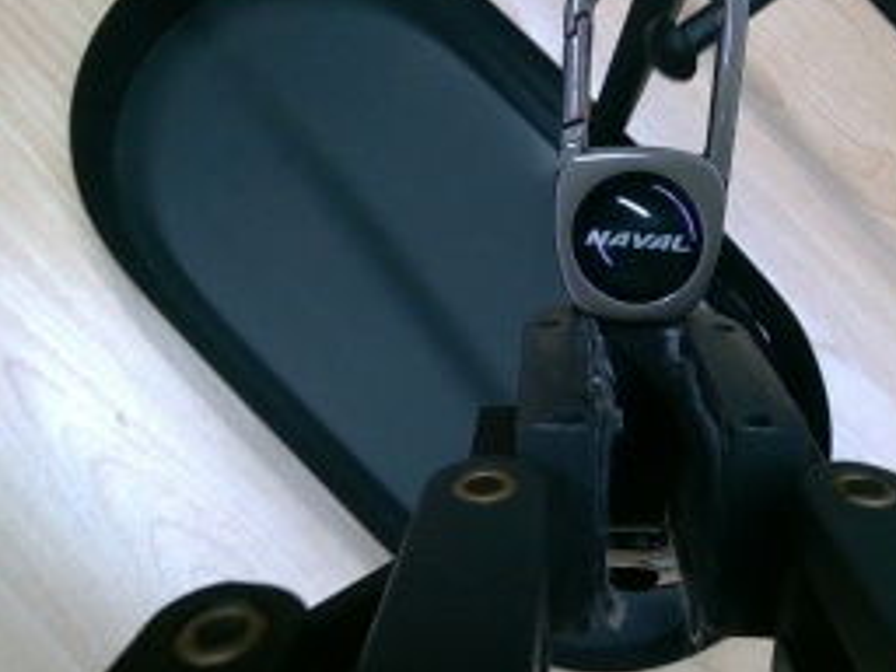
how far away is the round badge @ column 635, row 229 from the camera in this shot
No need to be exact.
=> around 9 cm
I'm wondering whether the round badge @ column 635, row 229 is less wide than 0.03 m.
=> yes
